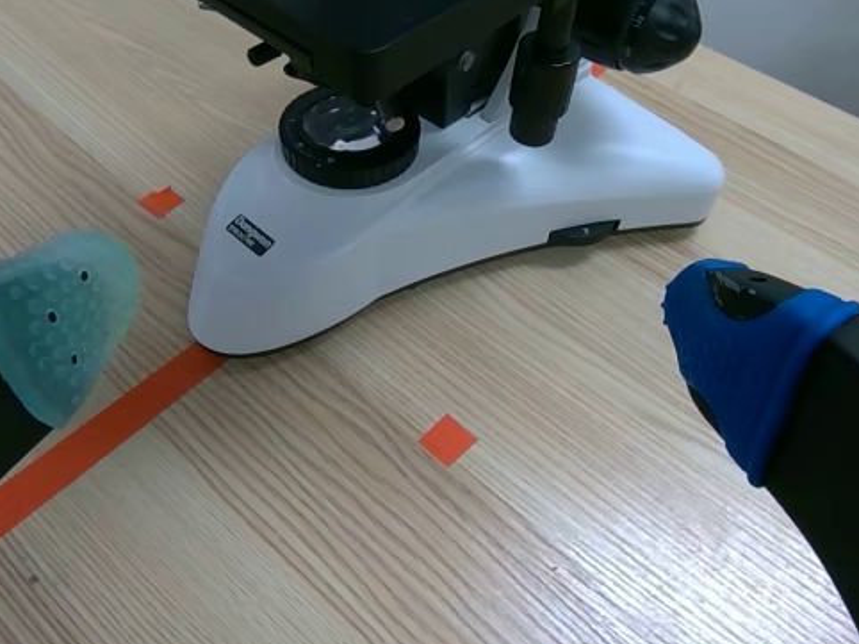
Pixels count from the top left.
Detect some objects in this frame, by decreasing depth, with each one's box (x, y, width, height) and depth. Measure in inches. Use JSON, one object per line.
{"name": "orange tape square", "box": [139, 186, 45, 32], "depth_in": 15.7}
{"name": "orange tape square", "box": [419, 414, 59, 53], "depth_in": 12.6}

